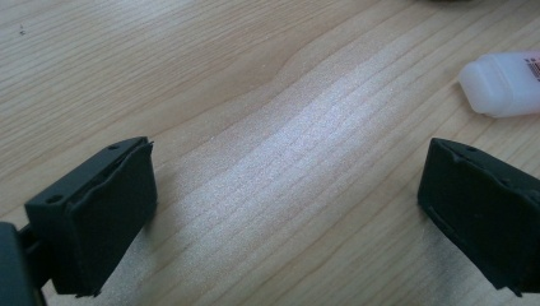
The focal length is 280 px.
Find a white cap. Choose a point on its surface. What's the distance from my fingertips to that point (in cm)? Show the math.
Where the fingertips would meet: pixel (294, 158), depth ≈ 11.2 cm
White cap: pixel (502, 82), depth ≈ 10.1 cm
Forward = object depth - fingertip depth = 10.1 - 11.2 = -1.1 cm
Right of the fingertips ≈ 7.6 cm
Down from the fingertips ≈ -2.8 cm
Straight-line distance = √(forward² + right² + down²) = √((-1.1)² + 7.6² + (-2.8)²) = 8.2 cm
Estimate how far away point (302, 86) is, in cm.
11.5
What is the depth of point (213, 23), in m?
0.13
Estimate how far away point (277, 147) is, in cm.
10.5
